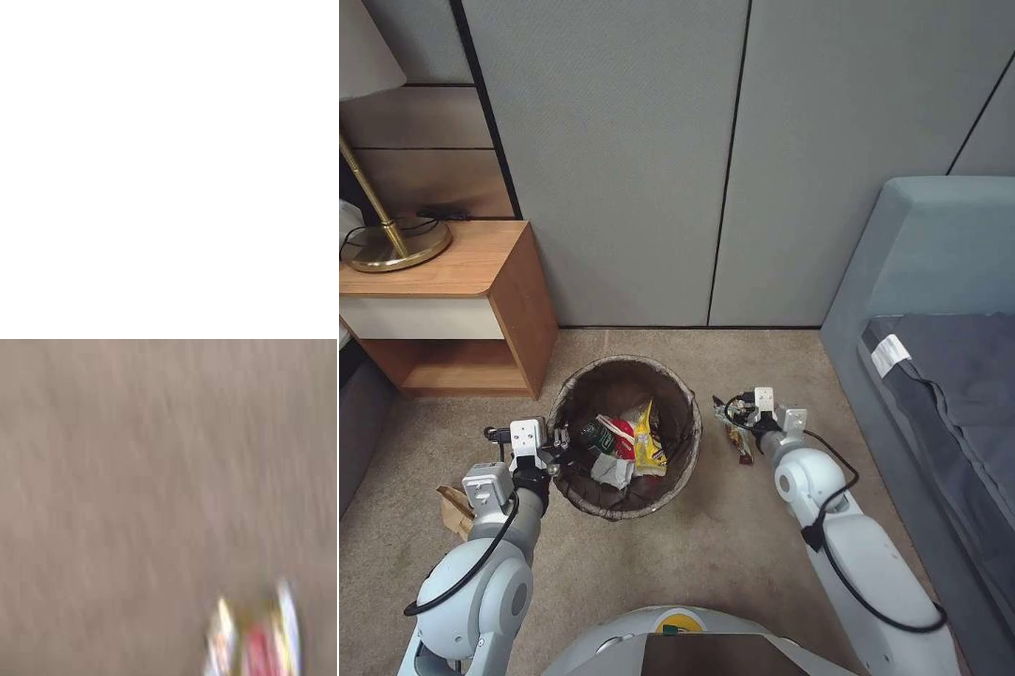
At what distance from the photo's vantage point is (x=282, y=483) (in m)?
0.441

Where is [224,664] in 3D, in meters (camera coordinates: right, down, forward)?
(0.033, 0.074, 0.337)

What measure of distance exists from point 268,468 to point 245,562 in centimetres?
7.5

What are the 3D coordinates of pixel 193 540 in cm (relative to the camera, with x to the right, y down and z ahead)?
(1.7, 2.0, 41.6)

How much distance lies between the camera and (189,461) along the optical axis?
0.463m

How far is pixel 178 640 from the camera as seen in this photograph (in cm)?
37.1

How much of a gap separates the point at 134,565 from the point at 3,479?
0.469ft

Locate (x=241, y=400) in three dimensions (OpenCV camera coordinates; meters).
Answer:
(0.060, -0.070, 0.496)

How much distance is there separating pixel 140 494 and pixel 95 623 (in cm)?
10.0

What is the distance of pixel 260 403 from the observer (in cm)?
49.3

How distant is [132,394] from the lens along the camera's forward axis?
1.678 feet

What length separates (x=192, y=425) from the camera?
48.5cm

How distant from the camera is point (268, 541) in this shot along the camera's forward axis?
411mm

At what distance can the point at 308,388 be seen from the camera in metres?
0.497

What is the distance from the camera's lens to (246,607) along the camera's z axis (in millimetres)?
382
